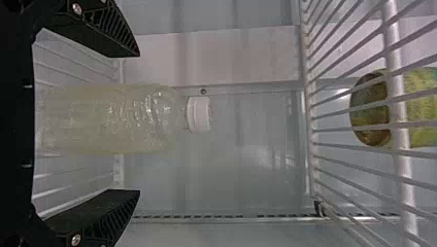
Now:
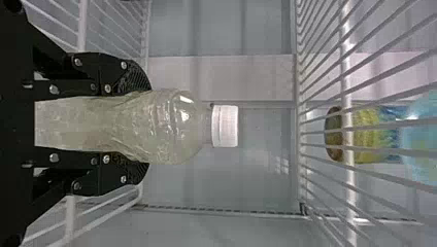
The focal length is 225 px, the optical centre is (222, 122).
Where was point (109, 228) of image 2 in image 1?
out of view
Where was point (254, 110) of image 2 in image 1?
[251, 95]
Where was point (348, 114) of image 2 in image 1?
[398, 78]
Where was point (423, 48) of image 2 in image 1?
out of view
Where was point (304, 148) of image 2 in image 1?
[316, 136]
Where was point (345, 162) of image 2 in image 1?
[396, 145]
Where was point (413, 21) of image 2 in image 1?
out of view
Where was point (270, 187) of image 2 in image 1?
[277, 185]
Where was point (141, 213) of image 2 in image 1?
hidden
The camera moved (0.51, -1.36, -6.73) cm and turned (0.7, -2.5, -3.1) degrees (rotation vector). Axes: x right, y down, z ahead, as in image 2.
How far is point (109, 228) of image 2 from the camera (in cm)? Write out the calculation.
Same point in image 1: out of view, so can't triangulate
Estimated depth ≈ 29.4 cm
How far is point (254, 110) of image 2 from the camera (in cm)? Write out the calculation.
Same point in image 1: (251, 95)
Lens distortion: small
With the camera's turn undone = (251, 95) rotated by (-0.7, 2.5, 3.1) degrees = (262, 99)
Shift in y = 99 - 110 = -11 px
Pixels from centre = 99 - 122 = -23 px
Depth = (focal length * move down - pixels from centre * move ahead) / shift = (225 * (-1.36) - (-23) * (-6.73)) / (-11) = (-306 - 154.79) / (-11) = -460.79 / (-11) = 41.9 cm
